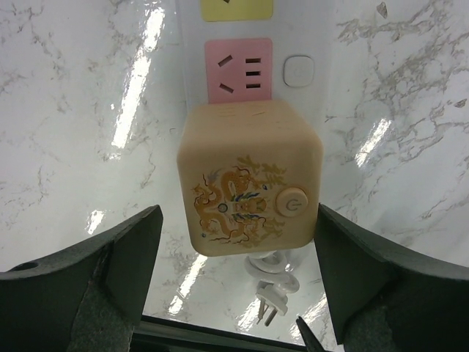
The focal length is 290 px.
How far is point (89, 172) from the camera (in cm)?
19.8
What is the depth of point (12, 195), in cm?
20.0
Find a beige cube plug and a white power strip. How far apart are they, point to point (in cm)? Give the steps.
Beige cube plug: pixel (250, 157), depth: about 10.6 cm
White power strip: pixel (298, 27), depth: about 16.7 cm
Difference in the image plane: about 8.6 cm
Depth difference = 16.7 - 10.6 = 6.1 cm
Total distance = sqrt(difference in the image plane^2 + depth difference^2) = sqrt(8.6^2 + 6.1^2) = 10.5 cm
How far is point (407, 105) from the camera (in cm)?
19.8
